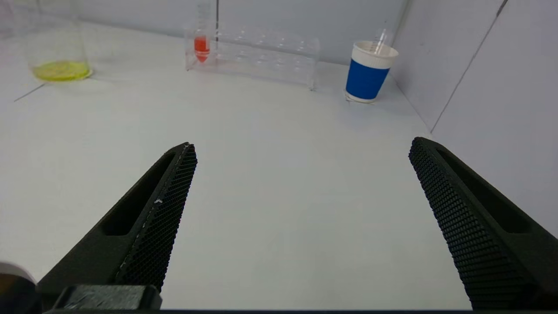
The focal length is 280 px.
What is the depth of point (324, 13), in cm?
62.4
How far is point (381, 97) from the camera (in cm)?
55.1
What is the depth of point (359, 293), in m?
0.228
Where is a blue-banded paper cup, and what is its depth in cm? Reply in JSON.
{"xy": [372, 60], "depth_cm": 46.3}
